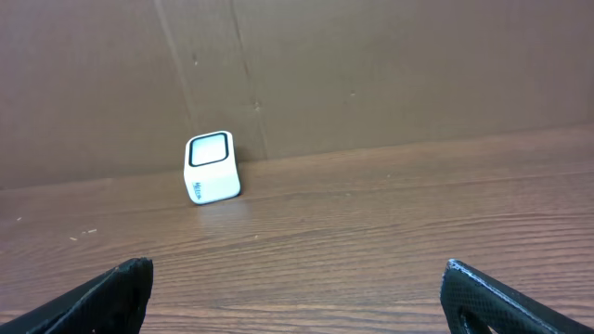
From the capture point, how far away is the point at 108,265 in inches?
16.59

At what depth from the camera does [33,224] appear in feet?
1.889

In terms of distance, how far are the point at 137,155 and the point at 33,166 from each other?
304 millimetres

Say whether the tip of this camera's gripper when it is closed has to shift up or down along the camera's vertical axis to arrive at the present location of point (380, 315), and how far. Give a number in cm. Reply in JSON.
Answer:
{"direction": "down", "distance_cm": 10.6}

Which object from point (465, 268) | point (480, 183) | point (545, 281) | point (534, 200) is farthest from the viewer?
point (480, 183)

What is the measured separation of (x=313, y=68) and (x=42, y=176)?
753 millimetres

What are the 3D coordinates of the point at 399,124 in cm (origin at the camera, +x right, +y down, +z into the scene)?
(21.1, -8.3, 60.3)

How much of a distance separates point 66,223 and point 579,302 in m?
0.739

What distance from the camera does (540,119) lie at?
564mm

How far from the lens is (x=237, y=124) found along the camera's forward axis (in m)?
0.648

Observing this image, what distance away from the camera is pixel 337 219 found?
1.402ft

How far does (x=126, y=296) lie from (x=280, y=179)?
19.20 inches

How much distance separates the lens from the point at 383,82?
0.573 m

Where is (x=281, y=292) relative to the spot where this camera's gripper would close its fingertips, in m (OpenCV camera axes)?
(-0.014, 0.103, 0.231)

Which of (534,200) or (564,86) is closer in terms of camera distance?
(534,200)

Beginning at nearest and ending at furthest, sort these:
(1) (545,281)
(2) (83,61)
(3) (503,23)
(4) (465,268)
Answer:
(4) (465,268) → (1) (545,281) → (3) (503,23) → (2) (83,61)

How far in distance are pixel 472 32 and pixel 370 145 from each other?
0.265 meters

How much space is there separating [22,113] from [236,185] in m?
0.588

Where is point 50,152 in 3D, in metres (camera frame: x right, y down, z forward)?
(-0.606, -0.033, 0.741)

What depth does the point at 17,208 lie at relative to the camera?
0.665m

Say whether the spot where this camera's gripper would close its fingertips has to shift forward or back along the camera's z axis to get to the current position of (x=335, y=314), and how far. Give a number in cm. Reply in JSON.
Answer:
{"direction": "forward", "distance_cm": 19.5}

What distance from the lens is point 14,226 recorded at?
58.2 cm

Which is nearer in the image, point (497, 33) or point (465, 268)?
point (465, 268)

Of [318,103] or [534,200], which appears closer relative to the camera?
[534,200]

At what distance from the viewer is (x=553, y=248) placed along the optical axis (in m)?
0.315

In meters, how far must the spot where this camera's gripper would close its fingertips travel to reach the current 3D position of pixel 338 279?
0.256

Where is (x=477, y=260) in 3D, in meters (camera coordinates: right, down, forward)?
(0.195, 0.101, 0.318)
